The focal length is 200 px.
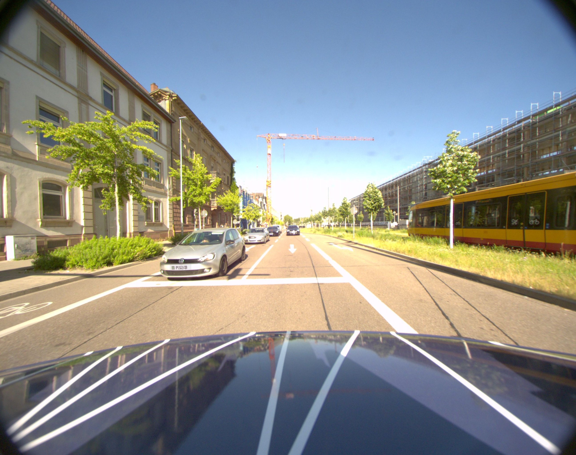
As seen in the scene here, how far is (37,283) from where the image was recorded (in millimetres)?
5904

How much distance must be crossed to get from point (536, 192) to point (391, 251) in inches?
240

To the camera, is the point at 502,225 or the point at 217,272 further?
the point at 502,225

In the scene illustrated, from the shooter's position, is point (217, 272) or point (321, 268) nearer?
point (217, 272)

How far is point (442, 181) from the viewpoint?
9.42 meters

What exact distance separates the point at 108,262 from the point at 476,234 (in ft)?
58.7

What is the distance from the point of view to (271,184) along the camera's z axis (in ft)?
181

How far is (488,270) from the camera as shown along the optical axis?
222 inches

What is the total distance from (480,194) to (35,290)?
18415 mm

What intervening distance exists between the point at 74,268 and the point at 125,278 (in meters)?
2.21

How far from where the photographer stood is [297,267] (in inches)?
290

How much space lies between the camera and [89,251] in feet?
26.6

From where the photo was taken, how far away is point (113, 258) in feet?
26.9

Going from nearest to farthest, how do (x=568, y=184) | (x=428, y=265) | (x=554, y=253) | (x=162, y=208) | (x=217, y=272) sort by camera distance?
(x=217, y=272), (x=428, y=265), (x=568, y=184), (x=554, y=253), (x=162, y=208)

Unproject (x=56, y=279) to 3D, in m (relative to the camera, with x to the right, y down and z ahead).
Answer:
(-7.24, 1.55, 6.30)

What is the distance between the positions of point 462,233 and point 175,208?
78.8ft

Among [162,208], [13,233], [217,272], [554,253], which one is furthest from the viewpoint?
[162,208]

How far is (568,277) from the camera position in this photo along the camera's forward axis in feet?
14.8

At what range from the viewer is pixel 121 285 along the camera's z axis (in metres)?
5.91

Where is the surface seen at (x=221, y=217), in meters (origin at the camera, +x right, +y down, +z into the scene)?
(-11.70, -2.07, 34.67)

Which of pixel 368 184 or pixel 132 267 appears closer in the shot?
pixel 132 267

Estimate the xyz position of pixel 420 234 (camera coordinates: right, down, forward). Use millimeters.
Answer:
(10843, 356, 16727)

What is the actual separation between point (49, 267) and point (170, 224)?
44.6 ft
